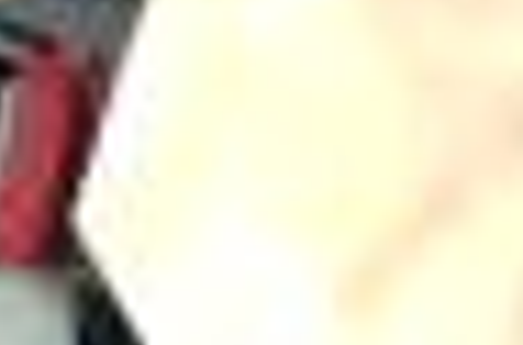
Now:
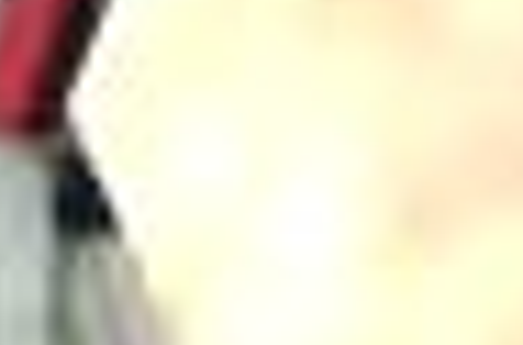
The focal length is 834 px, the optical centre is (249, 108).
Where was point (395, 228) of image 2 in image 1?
[364, 276]
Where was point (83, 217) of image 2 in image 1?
out of view
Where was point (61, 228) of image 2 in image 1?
out of view
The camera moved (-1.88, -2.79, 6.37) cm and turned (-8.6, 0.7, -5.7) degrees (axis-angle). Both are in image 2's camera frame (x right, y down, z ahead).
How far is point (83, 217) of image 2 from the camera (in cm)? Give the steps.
Match in image 1: out of view, so can't triangulate
Depth by eye ≈ 251.8 cm
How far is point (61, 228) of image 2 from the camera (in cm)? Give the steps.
Match in image 1: out of view, so can't triangulate
Depth by eye ≈ 254.3 cm
